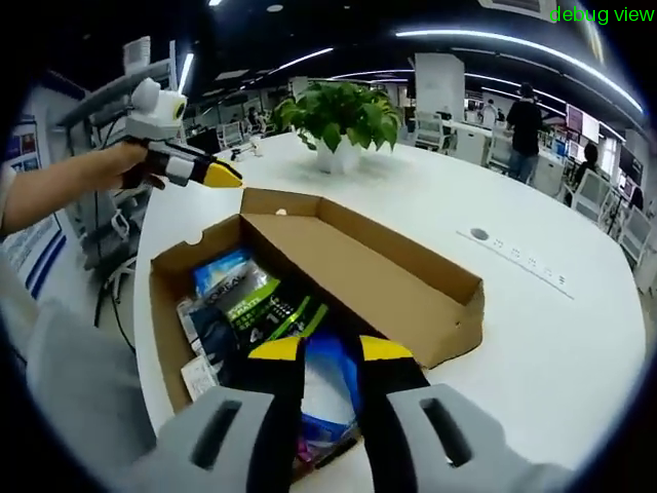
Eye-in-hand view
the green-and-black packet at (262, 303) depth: 211 mm
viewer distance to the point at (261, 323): 189 mm
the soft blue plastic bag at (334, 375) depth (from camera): 184 mm
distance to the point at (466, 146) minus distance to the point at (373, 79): -2638 mm
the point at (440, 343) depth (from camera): 136 mm
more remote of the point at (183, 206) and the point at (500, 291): the point at (183, 206)
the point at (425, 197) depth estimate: 487 mm
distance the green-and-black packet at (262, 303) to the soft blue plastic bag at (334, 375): 104 mm
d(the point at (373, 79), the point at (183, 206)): 6589 mm
